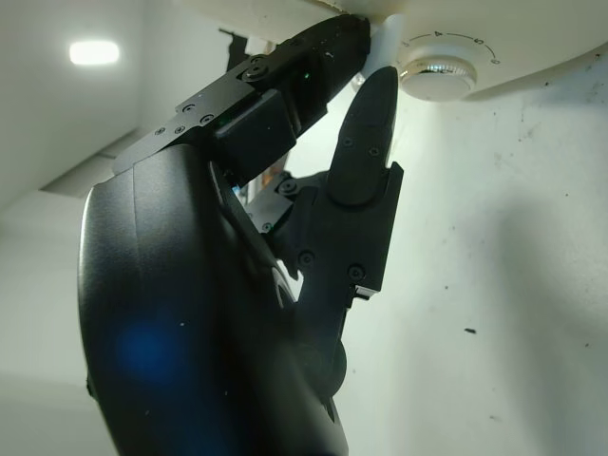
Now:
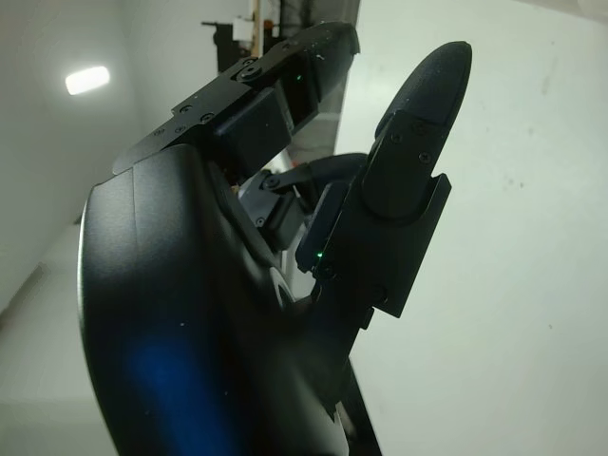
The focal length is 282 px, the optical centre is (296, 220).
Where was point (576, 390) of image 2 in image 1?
out of view
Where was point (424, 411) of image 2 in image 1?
out of view
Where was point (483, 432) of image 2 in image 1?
out of view
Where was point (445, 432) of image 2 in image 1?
out of view
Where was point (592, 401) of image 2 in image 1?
out of view
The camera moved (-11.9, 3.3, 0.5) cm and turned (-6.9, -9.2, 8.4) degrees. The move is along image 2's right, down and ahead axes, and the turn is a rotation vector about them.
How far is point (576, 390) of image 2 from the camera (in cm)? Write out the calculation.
Same point in image 1: out of view, so can't triangulate
Estimated depth ≈ 19.9 cm
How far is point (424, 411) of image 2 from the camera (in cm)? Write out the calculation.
Same point in image 1: out of view, so can't triangulate
Estimated depth ≈ 39.8 cm
